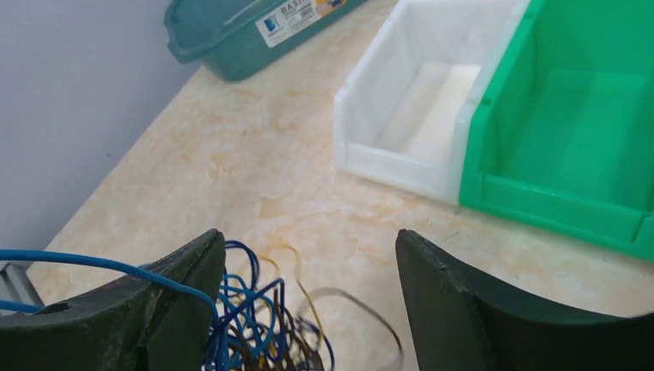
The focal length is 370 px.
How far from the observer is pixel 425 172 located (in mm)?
294

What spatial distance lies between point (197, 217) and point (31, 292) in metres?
0.272

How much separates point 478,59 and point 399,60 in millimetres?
79

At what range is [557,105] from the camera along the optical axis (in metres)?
0.320

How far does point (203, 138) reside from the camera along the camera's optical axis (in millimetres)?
517

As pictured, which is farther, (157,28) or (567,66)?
(157,28)

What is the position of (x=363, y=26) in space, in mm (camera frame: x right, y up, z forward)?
(49, 215, 503)

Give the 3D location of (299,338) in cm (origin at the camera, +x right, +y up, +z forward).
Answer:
(-2.2, -12.3, 29.9)

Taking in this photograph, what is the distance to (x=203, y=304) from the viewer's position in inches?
4.71

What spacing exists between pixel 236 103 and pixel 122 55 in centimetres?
22.0

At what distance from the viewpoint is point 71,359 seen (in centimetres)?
5.6

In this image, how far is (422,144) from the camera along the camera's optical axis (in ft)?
1.170

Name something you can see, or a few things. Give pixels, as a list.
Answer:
- taut blue strand (60, 257)

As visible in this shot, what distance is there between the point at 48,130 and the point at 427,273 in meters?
0.620

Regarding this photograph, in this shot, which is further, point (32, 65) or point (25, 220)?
point (25, 220)

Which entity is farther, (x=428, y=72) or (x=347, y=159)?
(x=428, y=72)

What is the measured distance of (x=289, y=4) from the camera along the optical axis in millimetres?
477

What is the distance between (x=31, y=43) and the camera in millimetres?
494
